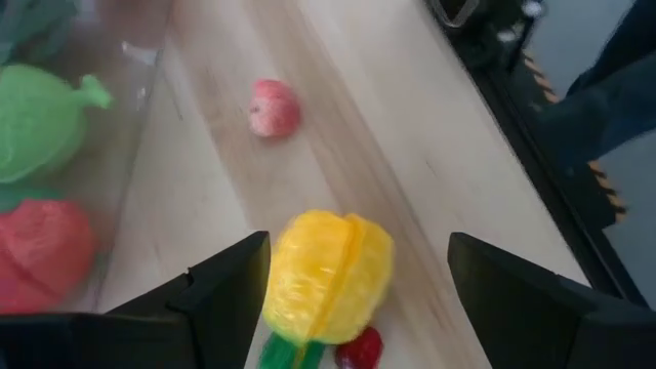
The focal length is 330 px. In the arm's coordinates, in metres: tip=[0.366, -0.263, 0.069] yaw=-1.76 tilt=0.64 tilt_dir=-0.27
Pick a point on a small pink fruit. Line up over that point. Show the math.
Small pink fruit: pixel (274, 108)
Going straight down, the gripper lands at: (356, 249)
Gap right in the picture ≈ -0.034 m
Gap up in the picture ≈ 0.068 m
Picture right, in the arm's axes = (cos(yaw), sin(yaw)) = (cos(-1.76), sin(-1.76)) = (-0.188, -0.982)
Picture up, in the arm's axes = (-sin(yaw), cos(yaw)) = (0.982, -0.188)
Move = gap right × picture right + gap up × picture up = -0.034 × (-0.188, -0.982) + 0.068 × (0.982, -0.188) = (0.073, 0.021) m
New position = tip + move = (0.366, -0.263) + (0.073, 0.021) = (0.439, -0.242) m
Length of the move = √(0.073² + 0.021²) = 0.076 m
Lined up to begin with (within 0.02 m)? 0.076 ≥ 0.02, so no
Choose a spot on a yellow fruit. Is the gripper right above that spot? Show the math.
Yellow fruit: pixel (328, 275)
Going straight down, the gripper lands at: (356, 249)
Gap right in the picture ≈ -0.010 m
Gap up in the picture ≈ -0.009 m
Picture right, in the arm's axes = (cos(yaw), sin(yaw)) = (cos(-1.76), sin(-1.76)) = (-0.188, -0.982)
Picture up, in the arm's axes = (-sin(yaw), cos(yaw)) = (0.982, -0.188)
Move = gap right × picture right + gap up × picture up = -0.010 × (-0.188, -0.982) + (-0.009) × (0.982, -0.188) = (-0.007, 0.012) m
New position = tip + move = (0.366, -0.263) + (-0.007, 0.012) = (0.359, -0.251) m
Length of the move = √((-0.007)² + 0.012²) = 0.014 m
Lined up (within 0.02 m)? 0.014 < 0.02, so yes
